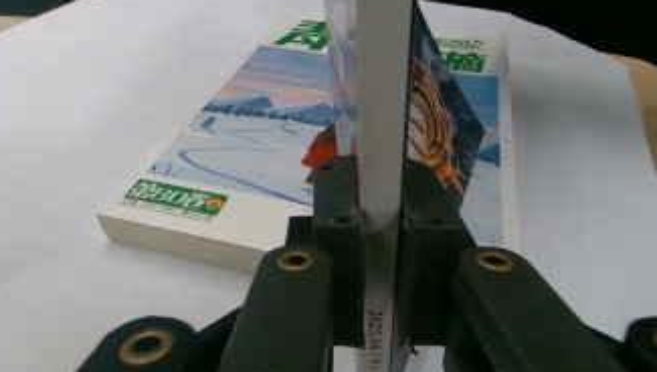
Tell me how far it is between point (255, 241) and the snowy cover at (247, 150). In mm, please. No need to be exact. 66 millimeters
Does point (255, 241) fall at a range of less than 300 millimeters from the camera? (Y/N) Y
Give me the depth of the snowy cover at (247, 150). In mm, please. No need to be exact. 238 millimeters
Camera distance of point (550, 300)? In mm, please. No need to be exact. 64 millimeters
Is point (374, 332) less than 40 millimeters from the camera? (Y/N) N
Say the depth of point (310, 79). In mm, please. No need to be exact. 298 millimeters
